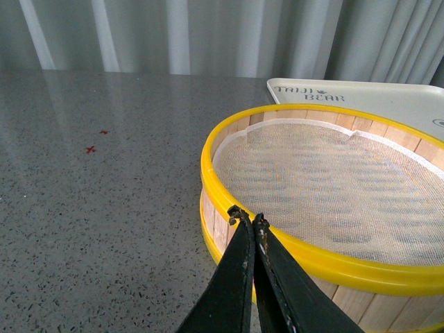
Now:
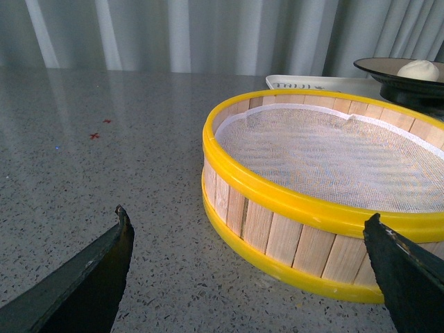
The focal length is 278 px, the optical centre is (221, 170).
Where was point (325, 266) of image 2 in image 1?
hidden
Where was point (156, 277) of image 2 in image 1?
[152, 317]
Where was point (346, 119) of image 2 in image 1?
[349, 135]
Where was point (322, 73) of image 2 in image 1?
[325, 75]
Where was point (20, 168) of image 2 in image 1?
[14, 187]
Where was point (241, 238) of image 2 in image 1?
hidden
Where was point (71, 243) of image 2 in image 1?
[66, 276]
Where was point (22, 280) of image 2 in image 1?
[14, 321]
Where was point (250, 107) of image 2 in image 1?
[250, 124]
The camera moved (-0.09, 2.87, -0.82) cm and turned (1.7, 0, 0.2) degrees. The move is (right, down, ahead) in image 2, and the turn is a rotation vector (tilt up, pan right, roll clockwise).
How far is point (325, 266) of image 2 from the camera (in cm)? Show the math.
Match in image 1: hidden, so can't triangulate
Estimated depth ≈ 16.3 cm
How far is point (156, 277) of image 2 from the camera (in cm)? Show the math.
Match in image 1: (152, 317)
Lens distortion: small
With the camera's turn undone = (152, 317) rotated by (-1.7, 0, -0.2) degrees = (151, 328)
Shift in y = 328 - 277 = 51 px
Pixels from centre = 328 - 170 = 158 px
Depth = (focal length × move down - pixels from centre × move ahead) / shift = (278 × 2.87 - 158 × (-0.82)) / 51 = (797.86 - (-129.56)) / 51 = 927.42 / 51 = 18.2 cm
